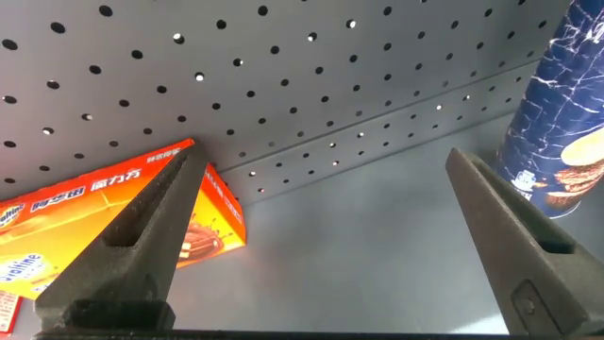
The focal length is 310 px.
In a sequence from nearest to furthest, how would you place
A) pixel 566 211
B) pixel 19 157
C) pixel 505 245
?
pixel 505 245
pixel 19 157
pixel 566 211

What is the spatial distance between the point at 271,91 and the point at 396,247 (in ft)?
0.505

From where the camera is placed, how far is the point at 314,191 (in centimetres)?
29.2

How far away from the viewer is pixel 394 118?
0.266 meters

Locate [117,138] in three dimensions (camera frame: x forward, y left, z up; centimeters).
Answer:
(20.3, 12.3, 2.3)

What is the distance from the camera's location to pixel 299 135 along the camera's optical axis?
0.818 ft

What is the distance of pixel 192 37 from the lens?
0.171 m

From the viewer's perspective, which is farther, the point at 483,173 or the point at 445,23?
the point at 445,23

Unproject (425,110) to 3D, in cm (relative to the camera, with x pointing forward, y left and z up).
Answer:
(26.9, -10.5, 5.5)

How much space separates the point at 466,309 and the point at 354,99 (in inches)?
6.64

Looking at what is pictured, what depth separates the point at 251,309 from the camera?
0.238m

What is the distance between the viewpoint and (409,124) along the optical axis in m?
0.277

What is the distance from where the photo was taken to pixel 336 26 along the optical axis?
7.49 inches

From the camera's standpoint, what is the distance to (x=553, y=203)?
21.9 centimetres

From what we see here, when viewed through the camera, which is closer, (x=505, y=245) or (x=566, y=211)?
(x=505, y=245)

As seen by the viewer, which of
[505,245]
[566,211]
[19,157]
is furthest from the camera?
[566,211]

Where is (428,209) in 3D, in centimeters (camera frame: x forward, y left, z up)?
(26.1, -10.5, -3.0)

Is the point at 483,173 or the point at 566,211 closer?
the point at 483,173

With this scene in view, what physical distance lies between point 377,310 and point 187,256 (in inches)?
6.10

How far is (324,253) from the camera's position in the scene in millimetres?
255

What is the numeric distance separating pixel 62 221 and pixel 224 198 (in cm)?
10.2

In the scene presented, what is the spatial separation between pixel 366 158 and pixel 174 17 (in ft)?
0.647
